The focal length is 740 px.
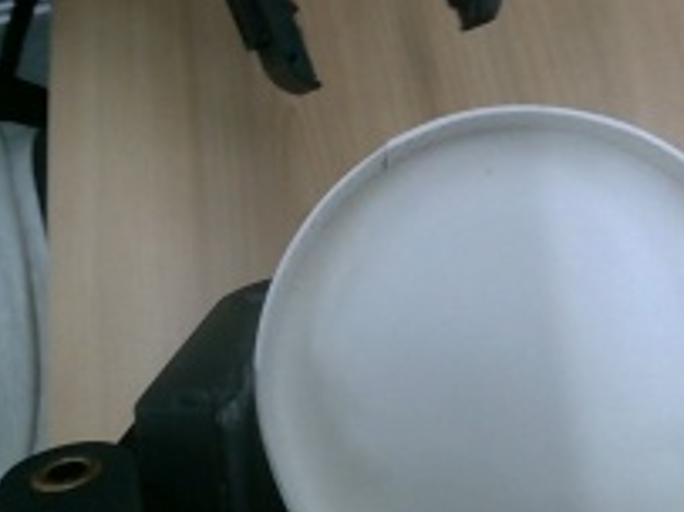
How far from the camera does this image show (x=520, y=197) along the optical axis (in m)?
0.079

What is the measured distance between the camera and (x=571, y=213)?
0.255 feet

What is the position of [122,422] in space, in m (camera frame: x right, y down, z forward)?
(-0.092, 0.072, 0.327)

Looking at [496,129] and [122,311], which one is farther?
[122,311]

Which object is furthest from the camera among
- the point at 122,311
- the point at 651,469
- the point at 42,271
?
the point at 42,271

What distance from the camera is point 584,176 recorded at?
0.078 metres

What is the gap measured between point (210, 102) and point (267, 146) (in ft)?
0.138

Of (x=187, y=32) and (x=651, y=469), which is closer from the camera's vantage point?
(x=651, y=469)

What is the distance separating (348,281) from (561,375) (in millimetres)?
25

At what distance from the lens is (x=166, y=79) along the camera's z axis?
0.395 meters

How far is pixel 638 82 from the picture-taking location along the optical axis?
0.326m

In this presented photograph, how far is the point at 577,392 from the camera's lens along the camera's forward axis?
0.074 meters

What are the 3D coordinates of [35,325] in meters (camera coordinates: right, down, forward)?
(-0.146, 0.034, 0.378)

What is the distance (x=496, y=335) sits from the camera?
77 millimetres

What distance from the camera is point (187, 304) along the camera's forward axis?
34.1 centimetres

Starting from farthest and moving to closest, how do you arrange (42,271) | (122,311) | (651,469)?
(42,271)
(122,311)
(651,469)

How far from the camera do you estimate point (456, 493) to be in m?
0.074

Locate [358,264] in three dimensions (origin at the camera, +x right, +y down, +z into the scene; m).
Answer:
(0.002, 0.001, 0.081)

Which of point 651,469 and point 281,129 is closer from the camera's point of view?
point 651,469

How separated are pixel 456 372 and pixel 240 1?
18.4 centimetres

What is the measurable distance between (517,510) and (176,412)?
35mm

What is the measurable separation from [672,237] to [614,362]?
1.5 centimetres

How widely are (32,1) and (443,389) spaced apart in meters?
0.459
